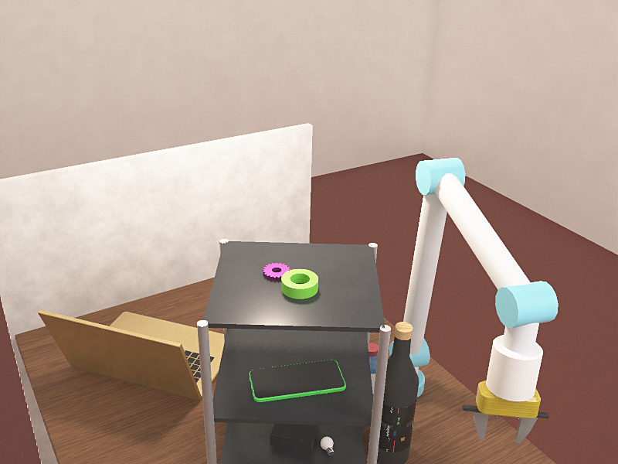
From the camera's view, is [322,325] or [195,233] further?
[195,233]

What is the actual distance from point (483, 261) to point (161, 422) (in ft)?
2.399

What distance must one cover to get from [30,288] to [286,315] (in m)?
0.818

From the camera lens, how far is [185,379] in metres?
1.313

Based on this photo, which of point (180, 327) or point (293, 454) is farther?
point (180, 327)

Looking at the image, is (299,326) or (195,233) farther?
(195,233)

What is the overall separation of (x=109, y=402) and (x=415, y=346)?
2.140ft

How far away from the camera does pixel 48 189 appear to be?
1443 mm

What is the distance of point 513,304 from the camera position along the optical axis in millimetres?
934

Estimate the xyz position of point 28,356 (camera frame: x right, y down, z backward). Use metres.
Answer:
(-0.641, 0.285, -1.481)

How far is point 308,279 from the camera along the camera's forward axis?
41.43 inches

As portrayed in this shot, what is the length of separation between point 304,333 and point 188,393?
0.299m

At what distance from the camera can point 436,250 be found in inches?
47.52

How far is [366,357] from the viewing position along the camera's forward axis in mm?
1199

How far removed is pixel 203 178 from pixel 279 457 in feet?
2.391

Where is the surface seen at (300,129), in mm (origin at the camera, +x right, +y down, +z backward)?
(-22, -275, -1736)

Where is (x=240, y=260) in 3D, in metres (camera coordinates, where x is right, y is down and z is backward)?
(-0.119, 0.049, -1.125)

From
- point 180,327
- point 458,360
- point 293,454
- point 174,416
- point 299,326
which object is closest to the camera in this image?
point 299,326

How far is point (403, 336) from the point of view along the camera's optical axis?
110.8 cm

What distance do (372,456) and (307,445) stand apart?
0.627 ft

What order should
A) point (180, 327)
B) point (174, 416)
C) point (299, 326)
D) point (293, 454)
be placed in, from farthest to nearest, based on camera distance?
point (180, 327)
point (174, 416)
point (293, 454)
point (299, 326)

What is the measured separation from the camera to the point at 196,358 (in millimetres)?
1472

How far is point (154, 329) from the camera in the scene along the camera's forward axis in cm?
156.3
